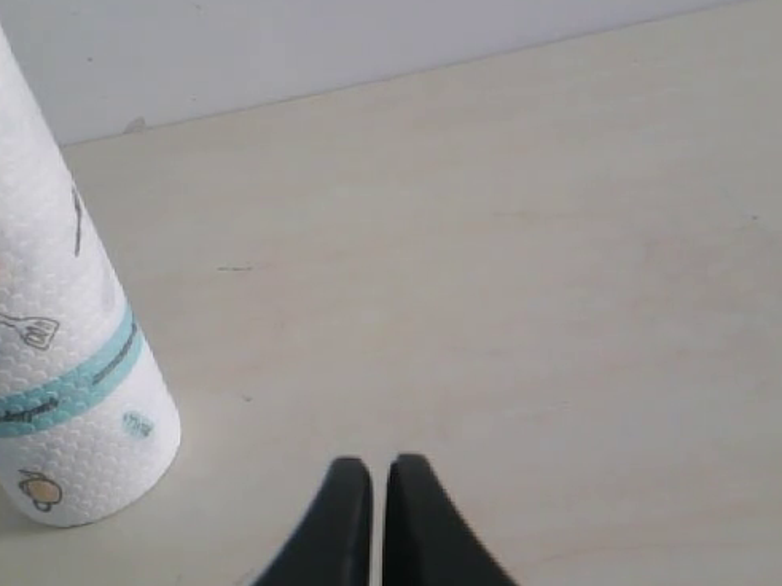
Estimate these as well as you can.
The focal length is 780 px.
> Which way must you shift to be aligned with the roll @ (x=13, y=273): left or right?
Left.
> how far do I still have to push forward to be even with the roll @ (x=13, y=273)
Approximately 160 millimeters.
